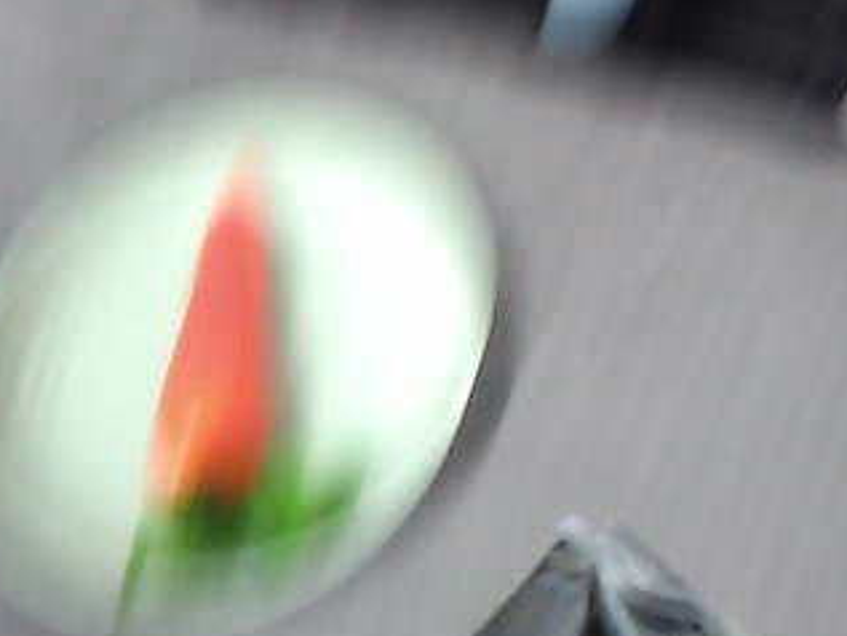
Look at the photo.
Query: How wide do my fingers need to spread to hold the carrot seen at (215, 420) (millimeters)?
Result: 36 mm
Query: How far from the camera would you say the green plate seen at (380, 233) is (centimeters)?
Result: 51.7 cm
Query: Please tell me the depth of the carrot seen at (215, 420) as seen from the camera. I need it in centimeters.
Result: 42.8 cm
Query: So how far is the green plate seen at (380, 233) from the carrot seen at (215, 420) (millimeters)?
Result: 123 mm
